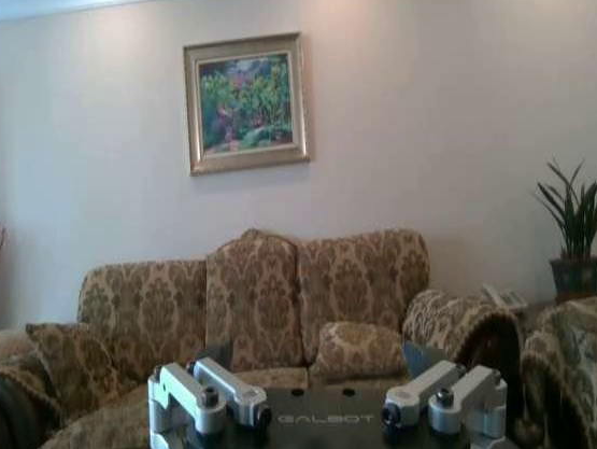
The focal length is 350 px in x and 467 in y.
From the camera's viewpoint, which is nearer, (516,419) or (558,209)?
(516,419)

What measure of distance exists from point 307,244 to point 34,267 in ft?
5.985

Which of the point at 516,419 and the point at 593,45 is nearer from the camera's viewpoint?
the point at 516,419

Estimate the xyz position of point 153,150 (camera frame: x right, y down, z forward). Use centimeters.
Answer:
(-97.2, -37.1, 233.0)

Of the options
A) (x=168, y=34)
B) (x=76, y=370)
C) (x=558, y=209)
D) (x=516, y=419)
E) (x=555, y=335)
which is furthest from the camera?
(x=168, y=34)

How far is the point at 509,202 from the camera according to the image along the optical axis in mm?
2283

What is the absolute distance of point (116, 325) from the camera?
76.20 inches

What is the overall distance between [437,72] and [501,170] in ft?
2.107

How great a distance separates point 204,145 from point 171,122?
0.258 metres

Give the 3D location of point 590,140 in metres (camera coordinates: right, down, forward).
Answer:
(1.910, -0.412, 2.294)

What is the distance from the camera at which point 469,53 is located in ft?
7.657

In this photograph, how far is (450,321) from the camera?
1.405 m

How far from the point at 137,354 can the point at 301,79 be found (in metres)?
1.605

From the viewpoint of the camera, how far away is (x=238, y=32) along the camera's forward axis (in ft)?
7.763

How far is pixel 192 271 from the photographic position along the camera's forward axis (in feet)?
6.663

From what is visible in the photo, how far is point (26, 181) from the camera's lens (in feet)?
7.635

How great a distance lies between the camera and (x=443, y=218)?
2.279 metres

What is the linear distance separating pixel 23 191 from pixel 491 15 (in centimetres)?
325.5

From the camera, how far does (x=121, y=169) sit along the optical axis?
232.5 centimetres

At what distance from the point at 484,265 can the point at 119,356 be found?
7.349 ft

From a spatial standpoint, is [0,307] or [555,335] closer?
[555,335]

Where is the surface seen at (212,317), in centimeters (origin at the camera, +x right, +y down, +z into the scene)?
(-48.7, 39.1, 195.7)

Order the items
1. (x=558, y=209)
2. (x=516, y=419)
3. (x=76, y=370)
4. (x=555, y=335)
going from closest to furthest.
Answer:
(x=555, y=335) < (x=516, y=419) < (x=76, y=370) < (x=558, y=209)
